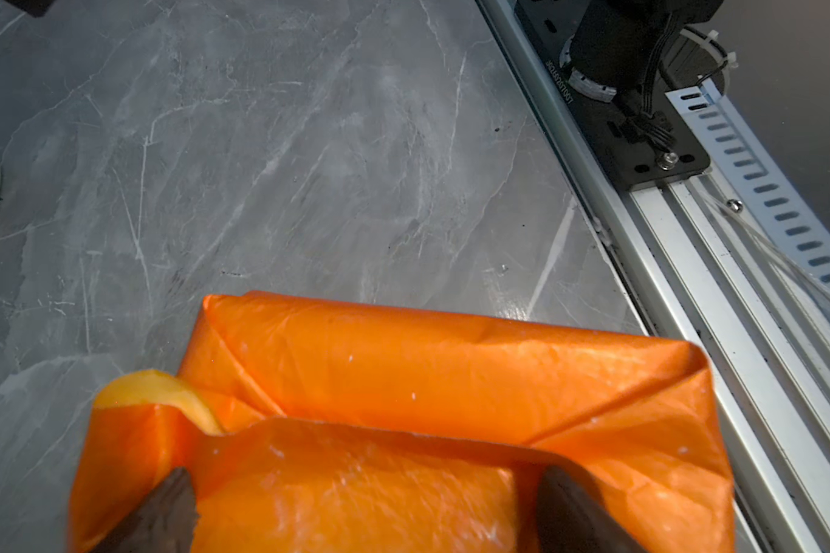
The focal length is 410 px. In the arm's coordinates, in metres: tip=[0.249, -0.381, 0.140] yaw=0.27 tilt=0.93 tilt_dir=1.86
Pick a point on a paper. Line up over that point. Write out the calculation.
Paper: pixel (429, 368)
Where the gripper would land: (370, 490)
Error right in the picture: about 0.016 m
Error up in the picture: about 0.027 m
Picture right, in the arm's axes = (cos(yaw), sin(yaw)) = (cos(0.27), sin(0.27)) = (0.964, 0.267)
Picture up, in the arm's axes = (-sin(yaw), cos(yaw)) = (-0.267, 0.964)
Move = error right * picture right + error up * picture up = 0.016 * (0.964, 0.267) + 0.027 * (-0.267, 0.964) = (0.008, 0.030) m
New position = tip + move = (0.249, -0.381) + (0.008, 0.030) = (0.257, -0.351) m
Length of the move = sqrt(0.008^2 + 0.030^2) = 0.031 m
Lined up before moving (within 0.02 m)? 0.031 >= 0.02, so no
